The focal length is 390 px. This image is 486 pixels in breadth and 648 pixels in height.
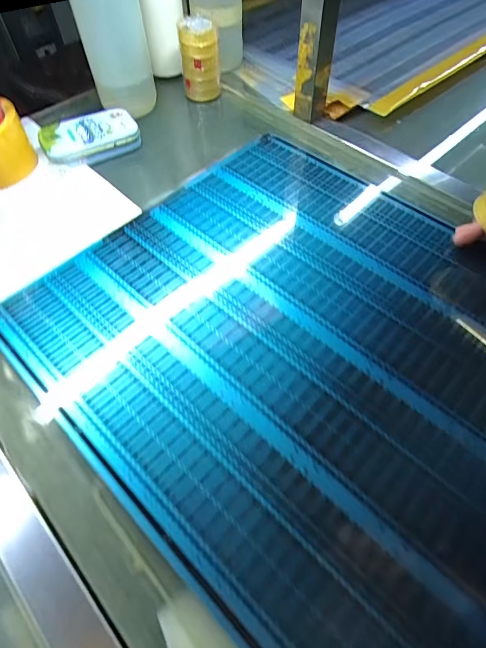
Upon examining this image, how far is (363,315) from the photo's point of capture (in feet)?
1.10

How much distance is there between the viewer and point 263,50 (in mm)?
595

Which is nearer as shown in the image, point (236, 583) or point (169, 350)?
point (236, 583)

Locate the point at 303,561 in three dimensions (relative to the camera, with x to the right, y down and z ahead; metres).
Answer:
(0.036, 0.143, 0.236)

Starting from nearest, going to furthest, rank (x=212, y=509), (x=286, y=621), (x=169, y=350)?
1. (x=286, y=621)
2. (x=212, y=509)
3. (x=169, y=350)

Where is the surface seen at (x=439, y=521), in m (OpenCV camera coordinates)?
(0.123, 0.124, 0.246)

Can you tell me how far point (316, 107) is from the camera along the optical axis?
513 millimetres

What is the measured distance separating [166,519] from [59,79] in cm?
124.6

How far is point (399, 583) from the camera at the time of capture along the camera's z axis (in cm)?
22.9

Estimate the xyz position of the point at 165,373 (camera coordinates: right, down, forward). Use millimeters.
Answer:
(-60, 39, 306)

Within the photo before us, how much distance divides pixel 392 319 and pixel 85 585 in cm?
28.9

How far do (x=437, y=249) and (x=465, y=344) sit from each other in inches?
4.23

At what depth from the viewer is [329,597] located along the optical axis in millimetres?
226

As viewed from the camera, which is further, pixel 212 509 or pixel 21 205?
pixel 21 205

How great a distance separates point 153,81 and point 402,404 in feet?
1.64

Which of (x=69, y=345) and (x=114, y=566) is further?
(x=69, y=345)

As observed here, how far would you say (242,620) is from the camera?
0.723 feet

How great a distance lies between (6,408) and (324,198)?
1.159ft

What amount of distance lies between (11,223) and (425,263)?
0.46 meters

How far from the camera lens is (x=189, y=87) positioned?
1.751 ft

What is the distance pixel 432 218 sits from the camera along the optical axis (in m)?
0.40

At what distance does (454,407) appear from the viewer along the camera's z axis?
286 millimetres

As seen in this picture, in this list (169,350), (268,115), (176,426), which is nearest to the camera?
(176,426)
